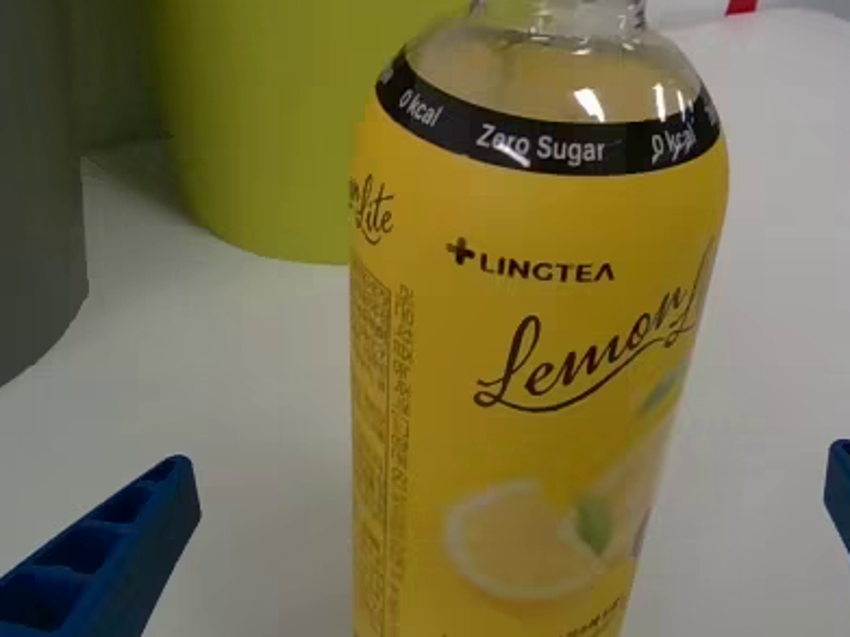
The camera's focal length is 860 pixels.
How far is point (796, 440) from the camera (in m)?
0.31
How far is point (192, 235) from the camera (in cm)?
38.2
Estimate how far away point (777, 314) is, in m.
0.37
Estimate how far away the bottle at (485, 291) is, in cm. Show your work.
Actual span ≈ 5.8 cm
Edge pixels: (351, 291), (707, 291)
Span in pixels = 707 - 351 = 356 px
Depth = focal length * actual span / span in pixels = 860 * 5.8 / 356 = 14.0 cm
